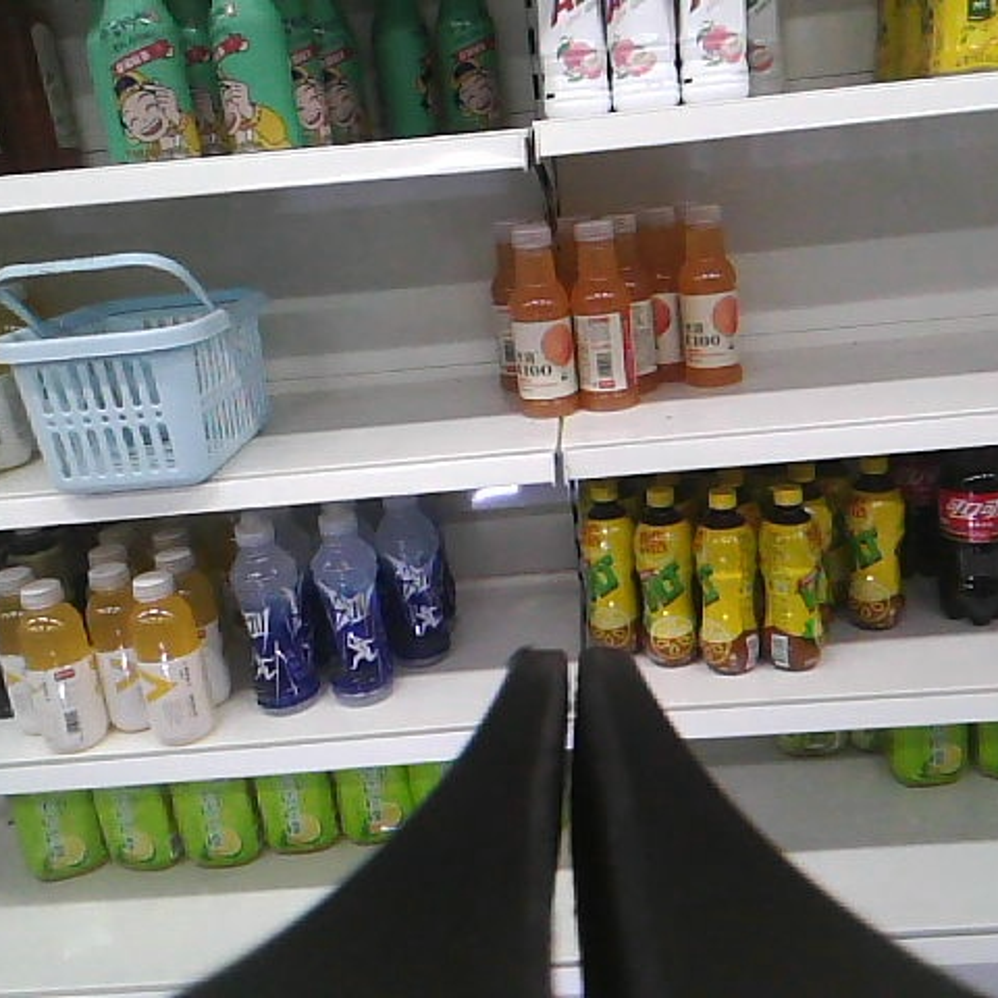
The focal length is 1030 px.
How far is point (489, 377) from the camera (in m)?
1.295
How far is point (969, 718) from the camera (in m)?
1.058
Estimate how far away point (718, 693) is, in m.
1.097
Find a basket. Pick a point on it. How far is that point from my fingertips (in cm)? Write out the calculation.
Where the fingertips would meet: pixel (570, 724), depth ~ 12.0 cm
Basket: pixel (136, 373), depth ~ 93.2 cm
Ahead = object depth - fingertip depth = 93.2 - 12.0 = 81.2 cm
Right of the fingertips ~ -38.9 cm
Down from the fingertips ~ -11.5 cm
Total distance = sqrt(ahead**2 + right**2 + down**2) = sqrt(81.2**2 + (-38.9)**2 + (-11.5)**2) = 90.8 cm
